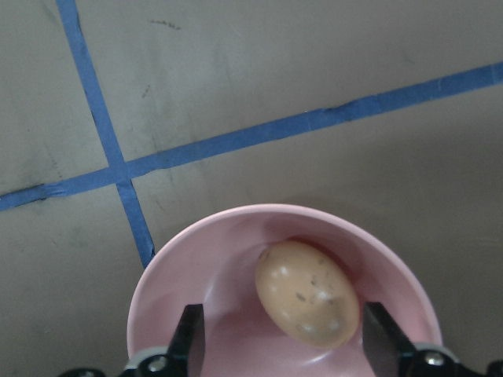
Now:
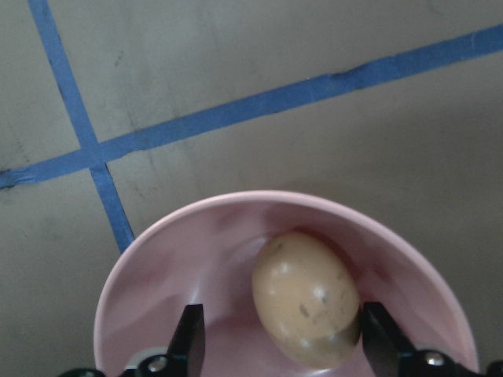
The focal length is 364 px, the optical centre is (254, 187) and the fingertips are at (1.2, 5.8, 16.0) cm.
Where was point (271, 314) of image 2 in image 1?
[275, 306]
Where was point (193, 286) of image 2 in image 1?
[206, 287]
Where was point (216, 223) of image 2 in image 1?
[227, 232]
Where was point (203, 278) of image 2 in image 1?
[215, 280]
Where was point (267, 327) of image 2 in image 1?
[272, 317]
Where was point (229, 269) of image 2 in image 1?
[237, 272]
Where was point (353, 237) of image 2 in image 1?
[343, 243]
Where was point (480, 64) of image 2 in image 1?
[445, 103]
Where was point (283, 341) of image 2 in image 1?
[287, 326]
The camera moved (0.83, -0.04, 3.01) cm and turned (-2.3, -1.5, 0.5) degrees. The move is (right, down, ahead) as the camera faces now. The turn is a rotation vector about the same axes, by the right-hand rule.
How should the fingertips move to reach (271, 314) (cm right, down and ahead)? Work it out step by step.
Match in image 1: (275, 306)
Lens distortion: small
With the camera's turn undone = (275, 306) rotated by (2.3, 1.5, -0.5) degrees = (285, 290)
Disparity in y = 290 - 314 = -24 px
Pixels from centre = 290 - 187 = 103 px
Depth = (focal length * move down - pixels from centre * move ahead) / disparity = (364 * (-0.04) - 103 * 3.01) / (-24) = (-14.56 - 310.03) / (-24) = -324.59 / (-24) = 13.5 cm
Right of the camera = (x - centre x) * depth / focal length = (271 - 254) * 13.5 / 364 = 0.6 cm
Down from the camera = (y - centre y) * depth / focal length = (314 - 187) * 13.5 / 364 = 4.7 cm
Offset = (right, down, depth) - fingertips = (0.6, 4.7, 13.5) - (1.2, 5.8, 16.0) = (-0.6, -1.1, -2.5) cm
Between the fingers? maybe
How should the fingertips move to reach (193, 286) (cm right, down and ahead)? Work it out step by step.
Match in image 1: (206, 287)
Lens distortion: small
With the camera's turn undone = (206, 287) rotated by (2.3, 1.5, -0.5) degrees = (217, 272)
Disparity in x = 217 - 193 = 24 px
Pixels from centre = 217 - 254 = -37 px
Depth = (focal length * move right - pixels from centre * move ahead) / disparity = (364 * 0.83 - (-37) * 3.01) / 24 = (302.12 - (-111.37)) / 24 = 413.49 / 24 = 17.2 cm
Right of the camera = (x - centre x) * depth / focal length = (193 - 254) * 17.2 / 364 = -2.9 cm
Down from the camera = (y - centre y) * depth / focal length = (286 - 187) * 17.2 / 364 = 4.7 cm
Offset = (right, down, depth) - fingertips = (-2.9, 4.7, 17.2) - (1.2, 5.8, 16.0) = (-4.1, -1.1, 1.2) cm
Between the fingers? maybe
